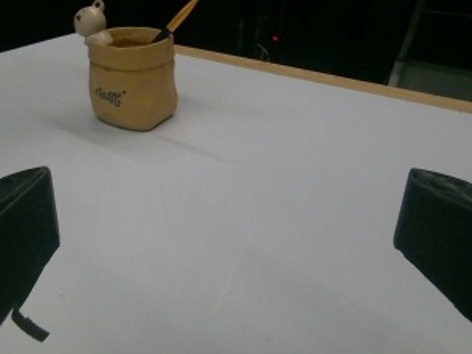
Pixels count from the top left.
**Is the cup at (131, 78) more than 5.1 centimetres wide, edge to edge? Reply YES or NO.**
YES

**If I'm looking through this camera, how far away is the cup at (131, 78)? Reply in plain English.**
Measured from the camera, the cup at (131, 78) is 293 millimetres away.

